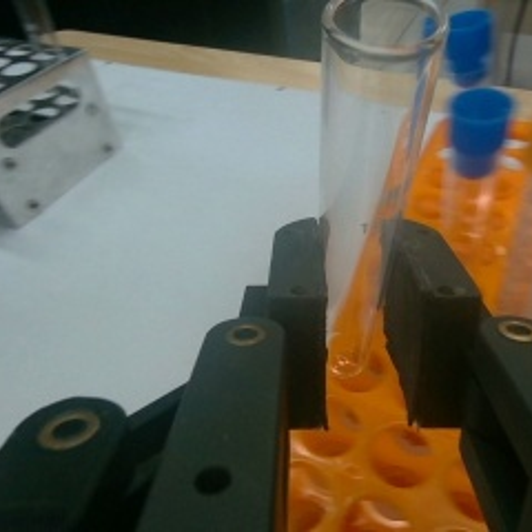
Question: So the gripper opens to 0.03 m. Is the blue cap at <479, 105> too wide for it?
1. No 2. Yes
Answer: 1

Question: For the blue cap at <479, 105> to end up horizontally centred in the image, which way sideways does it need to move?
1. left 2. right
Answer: 1

